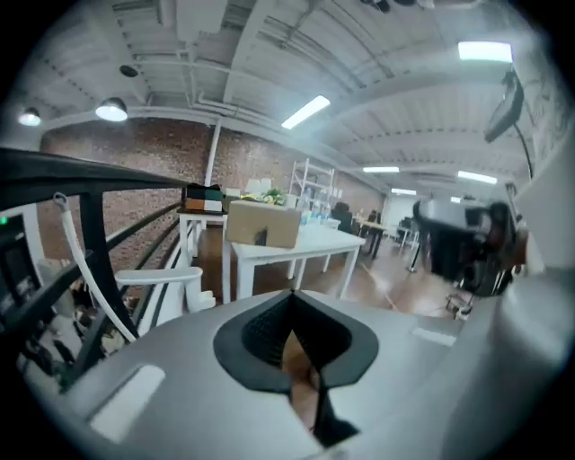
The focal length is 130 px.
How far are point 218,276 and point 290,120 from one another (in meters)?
2.71

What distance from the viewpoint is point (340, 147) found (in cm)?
370.8

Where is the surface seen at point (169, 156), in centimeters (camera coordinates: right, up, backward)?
(-235.3, 143.6, -198.2)

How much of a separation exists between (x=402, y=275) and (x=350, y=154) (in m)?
3.77

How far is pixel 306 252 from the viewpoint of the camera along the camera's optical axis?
0.53 meters

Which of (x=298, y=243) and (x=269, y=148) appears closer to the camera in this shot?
(x=298, y=243)

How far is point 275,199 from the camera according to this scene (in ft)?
4.15

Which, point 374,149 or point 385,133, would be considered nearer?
point 385,133

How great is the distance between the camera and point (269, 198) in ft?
3.95

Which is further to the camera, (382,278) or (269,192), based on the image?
(382,278)

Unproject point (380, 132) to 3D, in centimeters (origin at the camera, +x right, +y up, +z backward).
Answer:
(219.4, 230.5, -245.3)

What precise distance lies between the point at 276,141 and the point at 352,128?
191.2 cm

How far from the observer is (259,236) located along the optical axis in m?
0.43

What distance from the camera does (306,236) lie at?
0.65 meters

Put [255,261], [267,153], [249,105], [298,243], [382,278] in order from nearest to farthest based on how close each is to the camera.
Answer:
[255,261]
[298,243]
[382,278]
[249,105]
[267,153]

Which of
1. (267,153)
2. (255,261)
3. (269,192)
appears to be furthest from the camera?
(267,153)

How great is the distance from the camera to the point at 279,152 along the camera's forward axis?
3.21 meters

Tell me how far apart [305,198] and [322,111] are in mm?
2884

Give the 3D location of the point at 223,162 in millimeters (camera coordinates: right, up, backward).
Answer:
(-1407, 1453, -2602)

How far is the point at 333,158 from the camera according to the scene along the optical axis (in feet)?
13.51

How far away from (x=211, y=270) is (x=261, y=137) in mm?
3076

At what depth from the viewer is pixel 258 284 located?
4.406 feet

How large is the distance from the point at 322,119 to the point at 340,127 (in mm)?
492
